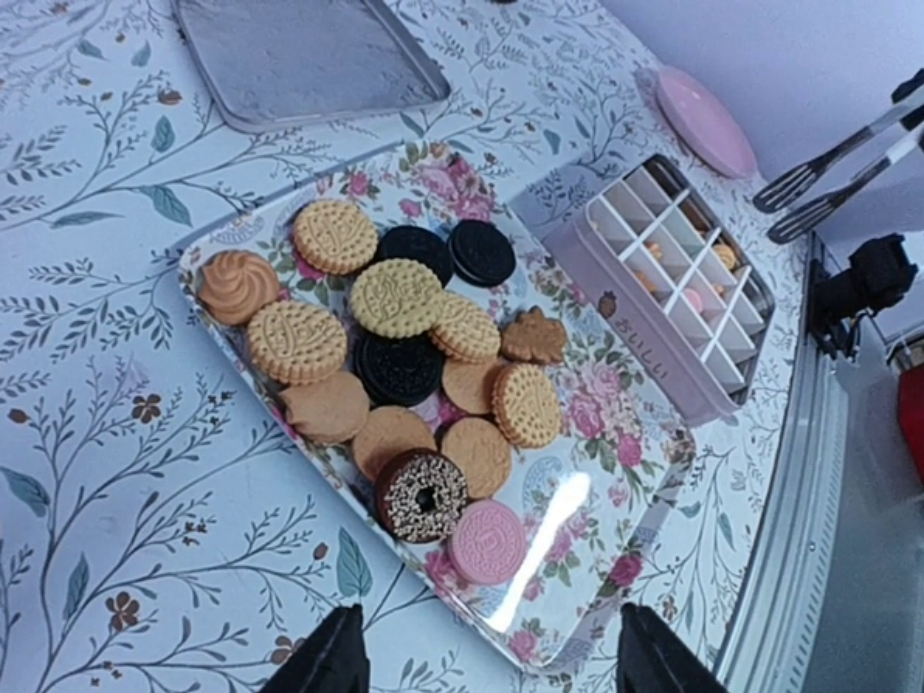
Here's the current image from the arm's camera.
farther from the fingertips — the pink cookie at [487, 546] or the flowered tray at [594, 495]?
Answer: The flowered tray.
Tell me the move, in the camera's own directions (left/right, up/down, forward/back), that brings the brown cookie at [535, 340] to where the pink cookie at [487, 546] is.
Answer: 2.8 cm to the left / 10.7 cm down / 6.0 cm back.
